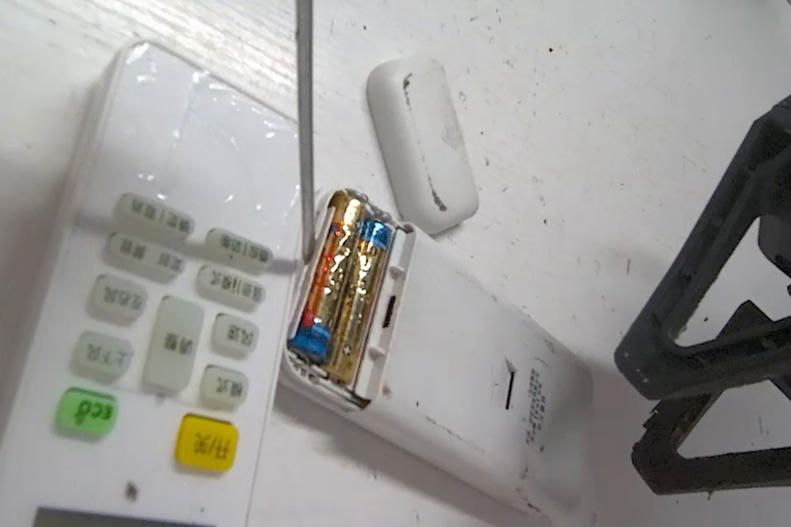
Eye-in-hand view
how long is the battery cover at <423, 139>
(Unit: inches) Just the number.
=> 2.1
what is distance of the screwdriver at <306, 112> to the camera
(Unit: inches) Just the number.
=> 5.4
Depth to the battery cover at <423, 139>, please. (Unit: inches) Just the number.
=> 7.6
